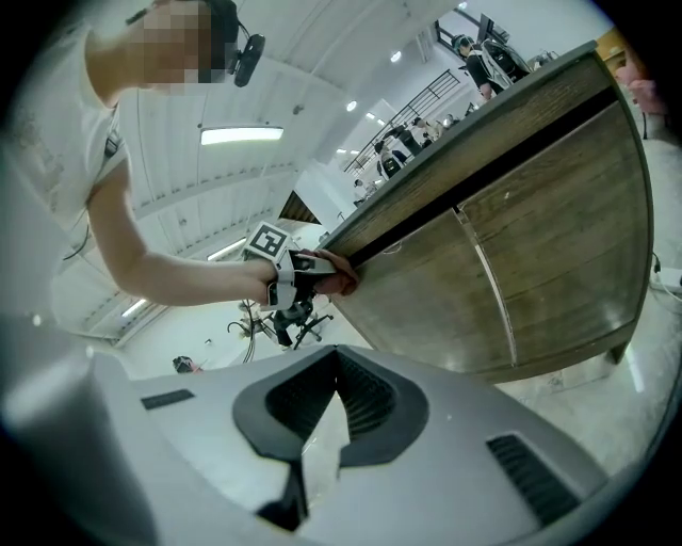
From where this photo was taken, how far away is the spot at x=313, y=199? 3.78 m.
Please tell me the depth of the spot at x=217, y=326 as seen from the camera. 3.54 m.
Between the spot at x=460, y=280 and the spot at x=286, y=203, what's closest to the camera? The spot at x=460, y=280.
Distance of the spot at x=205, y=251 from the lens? 3.28 m.
